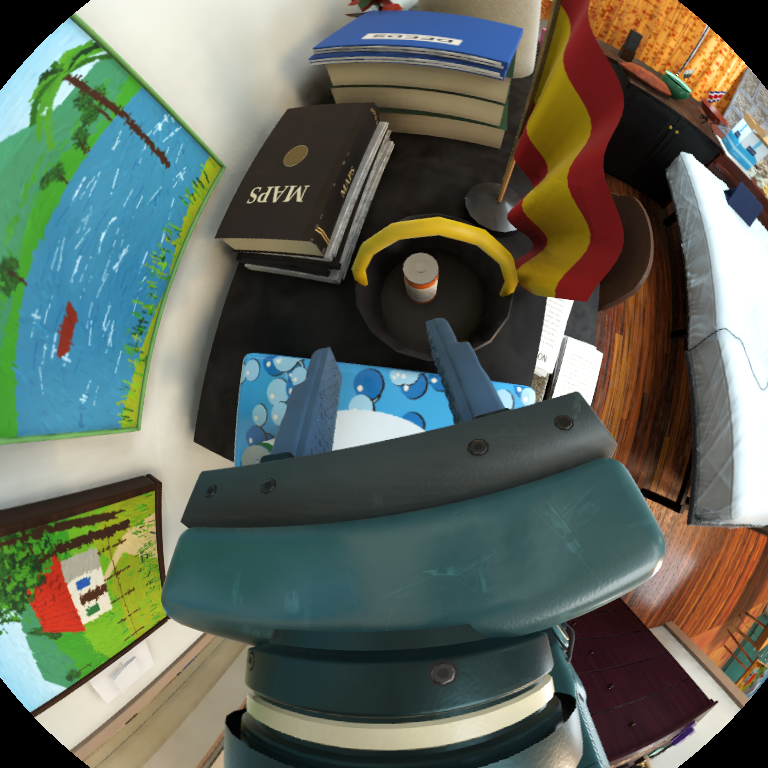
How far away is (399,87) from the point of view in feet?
0.634

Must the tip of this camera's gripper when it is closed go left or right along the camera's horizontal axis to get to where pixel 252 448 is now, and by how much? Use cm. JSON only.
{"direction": "left", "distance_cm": 8.3}

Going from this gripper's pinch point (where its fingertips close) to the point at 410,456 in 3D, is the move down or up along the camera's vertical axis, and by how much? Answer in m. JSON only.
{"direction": "down", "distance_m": 0.034}

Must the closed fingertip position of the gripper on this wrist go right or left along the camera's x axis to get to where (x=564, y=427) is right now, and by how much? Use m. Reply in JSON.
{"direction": "right", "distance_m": 0.040}

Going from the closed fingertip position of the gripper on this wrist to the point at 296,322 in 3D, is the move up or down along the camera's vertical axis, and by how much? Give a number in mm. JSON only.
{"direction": "up", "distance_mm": 41}

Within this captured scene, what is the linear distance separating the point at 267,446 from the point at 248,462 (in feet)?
0.057

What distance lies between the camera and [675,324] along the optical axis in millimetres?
1168

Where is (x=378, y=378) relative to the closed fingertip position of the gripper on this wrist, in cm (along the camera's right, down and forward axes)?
(-0.3, 1.4, 5.7)

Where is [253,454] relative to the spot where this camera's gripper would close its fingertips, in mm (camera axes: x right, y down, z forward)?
(-82, 63, 17)

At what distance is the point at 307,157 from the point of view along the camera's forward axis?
0.653 feet

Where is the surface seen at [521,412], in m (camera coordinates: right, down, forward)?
(0.032, 0.007, 0.062)

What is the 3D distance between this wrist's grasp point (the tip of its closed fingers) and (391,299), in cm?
11.6

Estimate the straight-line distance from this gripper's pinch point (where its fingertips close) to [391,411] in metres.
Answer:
0.067

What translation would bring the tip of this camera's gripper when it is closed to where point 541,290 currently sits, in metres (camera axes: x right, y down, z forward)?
(0.101, -0.041, 0.008)

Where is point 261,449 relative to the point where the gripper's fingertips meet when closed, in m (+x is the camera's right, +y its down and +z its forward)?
(-0.076, 0.059, 0.017)

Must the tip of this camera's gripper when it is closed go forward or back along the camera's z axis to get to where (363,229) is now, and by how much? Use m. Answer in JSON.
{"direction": "forward", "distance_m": 0.110}

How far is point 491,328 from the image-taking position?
0.680ft

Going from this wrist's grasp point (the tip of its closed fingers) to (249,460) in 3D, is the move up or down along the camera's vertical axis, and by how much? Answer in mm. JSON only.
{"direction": "down", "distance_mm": 67}
